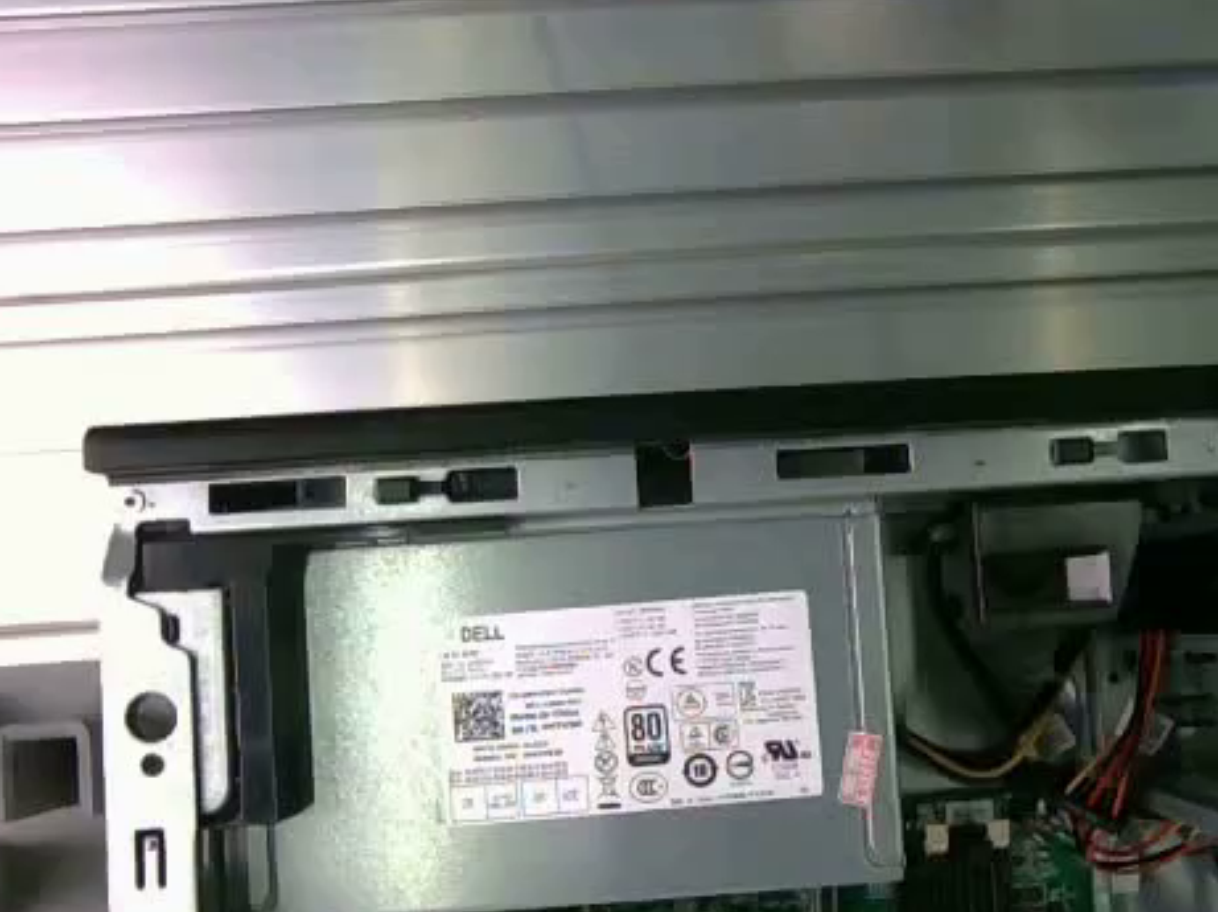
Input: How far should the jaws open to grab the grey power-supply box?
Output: 7.7 centimeters
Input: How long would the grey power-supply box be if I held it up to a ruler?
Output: 11.8 centimeters
